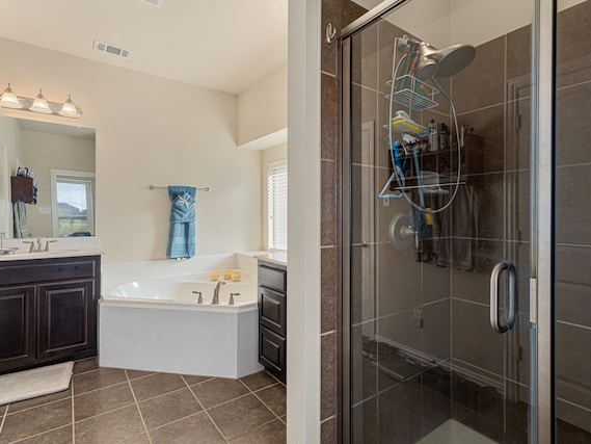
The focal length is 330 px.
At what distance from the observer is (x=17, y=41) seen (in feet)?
9.66

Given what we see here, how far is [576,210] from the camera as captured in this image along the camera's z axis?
48.2 inches

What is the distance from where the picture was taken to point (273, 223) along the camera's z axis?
421 centimetres

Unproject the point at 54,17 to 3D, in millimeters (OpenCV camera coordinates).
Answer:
(-1863, -1582, 2593)

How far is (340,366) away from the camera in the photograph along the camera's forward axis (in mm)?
1564

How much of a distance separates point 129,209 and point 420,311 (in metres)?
3.04

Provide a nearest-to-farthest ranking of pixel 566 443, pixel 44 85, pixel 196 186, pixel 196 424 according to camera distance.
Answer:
pixel 566 443 < pixel 196 424 < pixel 44 85 < pixel 196 186

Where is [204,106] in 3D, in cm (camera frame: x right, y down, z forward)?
(-106, -134, 389)

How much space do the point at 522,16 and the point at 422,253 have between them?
99 centimetres

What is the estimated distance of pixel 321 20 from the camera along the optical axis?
4.95 ft

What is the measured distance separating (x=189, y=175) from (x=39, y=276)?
171cm

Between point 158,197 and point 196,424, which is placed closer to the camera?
point 196,424

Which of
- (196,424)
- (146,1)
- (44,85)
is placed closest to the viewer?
(196,424)

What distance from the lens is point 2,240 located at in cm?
288

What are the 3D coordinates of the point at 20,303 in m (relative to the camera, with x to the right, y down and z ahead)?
(-2.12, 0.62, 2.58)

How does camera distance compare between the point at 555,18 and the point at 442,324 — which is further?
the point at 442,324

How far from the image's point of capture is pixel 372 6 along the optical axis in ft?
5.71

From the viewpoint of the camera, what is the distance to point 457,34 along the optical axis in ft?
4.92

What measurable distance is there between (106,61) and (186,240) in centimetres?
194

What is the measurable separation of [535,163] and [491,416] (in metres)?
1.06

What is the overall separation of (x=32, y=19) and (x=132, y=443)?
3.13 metres

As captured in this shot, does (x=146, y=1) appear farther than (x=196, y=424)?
Yes

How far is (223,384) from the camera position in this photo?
248 cm
